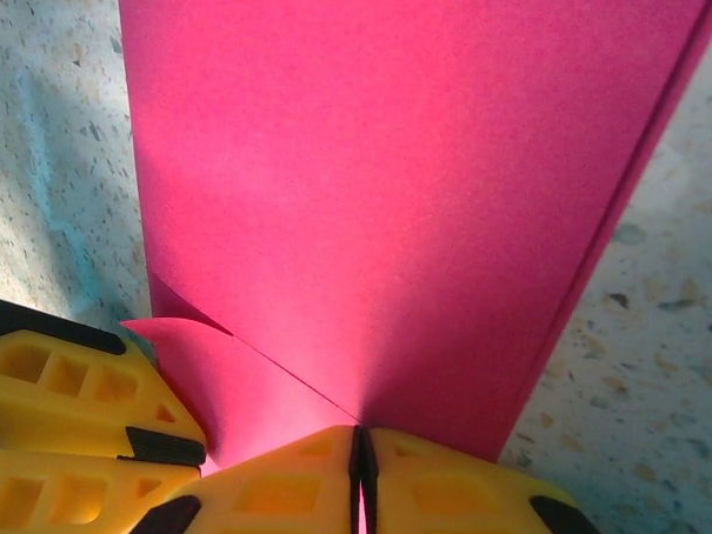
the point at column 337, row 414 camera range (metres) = 0.095
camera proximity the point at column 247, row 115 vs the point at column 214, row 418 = point at column 247, row 115
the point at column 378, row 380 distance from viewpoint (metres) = 0.084
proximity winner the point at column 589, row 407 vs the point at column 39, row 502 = point at column 589, row 407
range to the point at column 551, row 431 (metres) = 0.067
